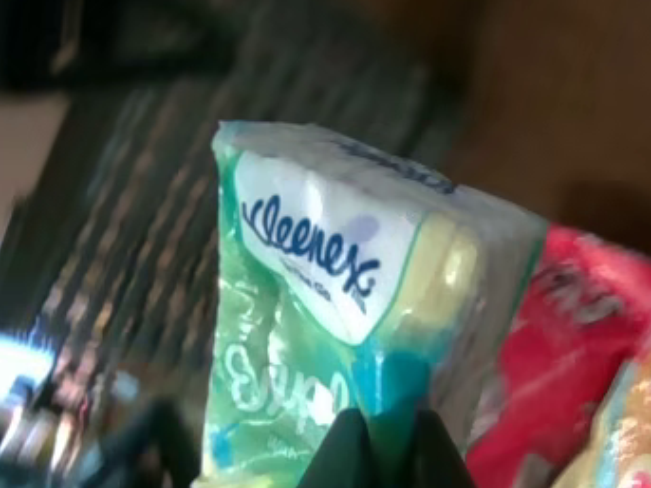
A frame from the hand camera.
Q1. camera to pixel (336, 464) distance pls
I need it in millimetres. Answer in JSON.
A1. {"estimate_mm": 76}

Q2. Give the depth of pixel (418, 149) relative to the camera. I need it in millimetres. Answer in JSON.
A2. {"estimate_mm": 508}

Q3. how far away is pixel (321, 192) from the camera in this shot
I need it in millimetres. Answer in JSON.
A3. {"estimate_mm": 106}

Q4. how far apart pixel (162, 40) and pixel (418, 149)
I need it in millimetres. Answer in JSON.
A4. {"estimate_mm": 321}

